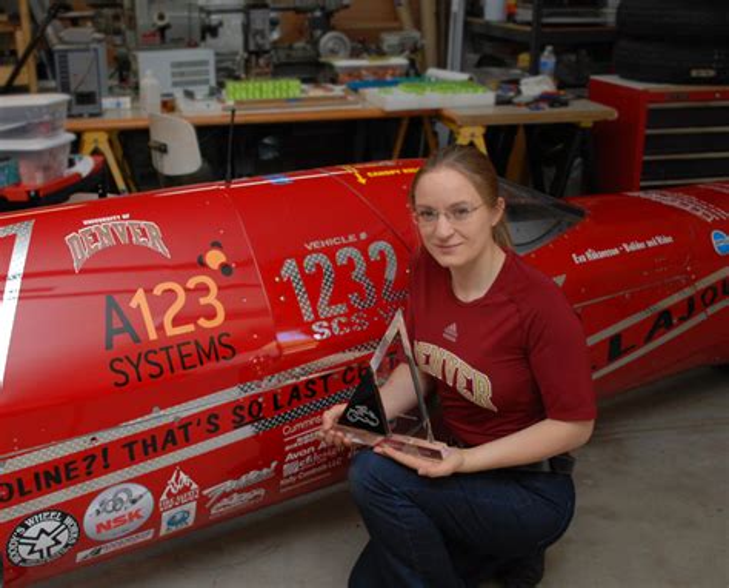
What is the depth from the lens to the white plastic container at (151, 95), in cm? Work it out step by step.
Opposite edges: (149, 70), (151, 114)
Real span parallel to the image plane ≈ 20.1 cm
Span in pixels = √((151 − 149)² + (114 − 70)²) = 44 px
Focal length ≈ 880 px
Distance from the camera = focal length × real span ÷ span in pixels = 880 × 20.1 ÷ 44 = 402.0 cm
